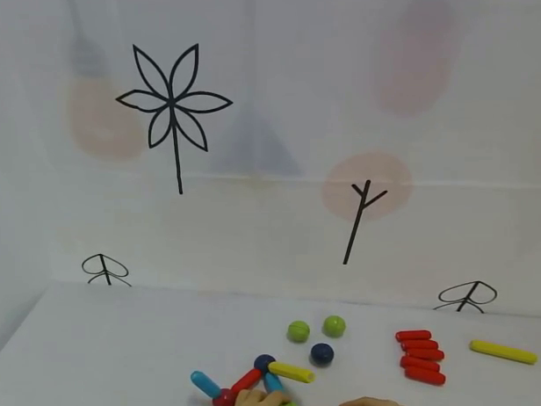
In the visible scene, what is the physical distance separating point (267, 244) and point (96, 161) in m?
0.289

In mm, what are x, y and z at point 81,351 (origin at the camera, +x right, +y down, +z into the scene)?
(-311, 271, 627)

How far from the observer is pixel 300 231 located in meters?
0.632

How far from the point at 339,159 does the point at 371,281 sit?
10.30 inches

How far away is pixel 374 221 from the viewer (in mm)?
616

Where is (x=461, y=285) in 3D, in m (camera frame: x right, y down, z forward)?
(0.306, 0.149, 0.689)

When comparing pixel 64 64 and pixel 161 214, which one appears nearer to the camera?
pixel 64 64

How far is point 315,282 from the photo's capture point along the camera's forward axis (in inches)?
27.57

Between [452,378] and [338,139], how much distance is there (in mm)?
406

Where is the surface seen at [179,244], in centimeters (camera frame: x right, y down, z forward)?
(-15.0, 7.5, 66.9)

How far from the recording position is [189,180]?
1.925 feet

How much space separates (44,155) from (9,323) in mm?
326

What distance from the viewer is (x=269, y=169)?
56.9 centimetres

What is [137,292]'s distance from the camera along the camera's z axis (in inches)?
28.78

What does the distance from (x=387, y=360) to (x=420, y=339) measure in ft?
0.234

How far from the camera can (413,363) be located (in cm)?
60.8

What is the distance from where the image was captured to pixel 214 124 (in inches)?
20.91

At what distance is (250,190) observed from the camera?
592mm

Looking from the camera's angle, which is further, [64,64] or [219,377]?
[219,377]

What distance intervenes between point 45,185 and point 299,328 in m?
0.464
